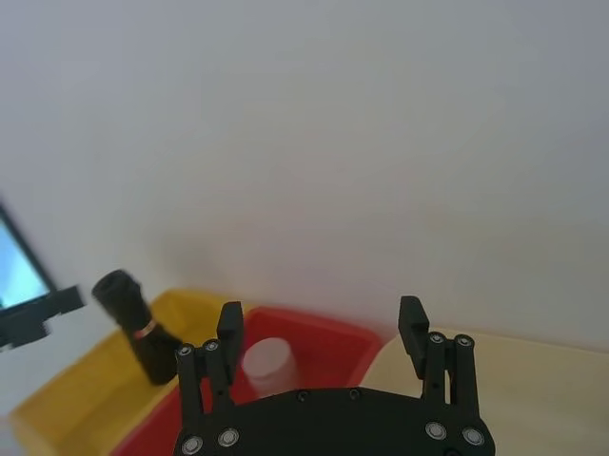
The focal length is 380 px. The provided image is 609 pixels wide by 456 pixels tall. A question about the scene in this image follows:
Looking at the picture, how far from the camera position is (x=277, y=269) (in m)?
0.458

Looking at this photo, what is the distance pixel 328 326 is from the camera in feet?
1.352

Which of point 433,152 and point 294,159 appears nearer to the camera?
point 433,152

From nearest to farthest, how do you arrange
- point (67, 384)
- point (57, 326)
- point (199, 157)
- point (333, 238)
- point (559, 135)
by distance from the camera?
point (559, 135), point (333, 238), point (199, 157), point (67, 384), point (57, 326)

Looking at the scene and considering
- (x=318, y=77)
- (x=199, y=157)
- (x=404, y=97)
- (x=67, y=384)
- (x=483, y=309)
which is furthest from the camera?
(x=67, y=384)

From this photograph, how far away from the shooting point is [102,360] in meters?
0.493

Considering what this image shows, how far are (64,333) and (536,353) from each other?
2.397 feet

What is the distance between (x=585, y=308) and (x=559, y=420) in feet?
0.344

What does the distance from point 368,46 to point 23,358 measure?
73.2 centimetres

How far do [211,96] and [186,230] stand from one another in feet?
0.665

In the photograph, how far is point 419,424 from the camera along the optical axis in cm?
10.0

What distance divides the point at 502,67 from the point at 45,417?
0.585 m

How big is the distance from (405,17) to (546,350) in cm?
29.3

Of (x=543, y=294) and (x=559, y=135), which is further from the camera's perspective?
(x=543, y=294)

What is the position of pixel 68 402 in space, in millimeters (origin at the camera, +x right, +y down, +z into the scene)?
(-297, 218, 462)

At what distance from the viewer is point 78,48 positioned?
436mm

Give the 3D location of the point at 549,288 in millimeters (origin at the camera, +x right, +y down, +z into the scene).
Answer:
(200, 50, 304)

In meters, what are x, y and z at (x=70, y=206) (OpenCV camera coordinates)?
(-0.409, -0.037, 0.645)

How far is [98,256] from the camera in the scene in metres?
0.692

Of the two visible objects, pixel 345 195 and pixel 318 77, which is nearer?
pixel 318 77

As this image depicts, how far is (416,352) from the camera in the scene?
0.149m

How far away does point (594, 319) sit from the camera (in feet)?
0.975

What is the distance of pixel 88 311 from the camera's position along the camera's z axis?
72.4 centimetres
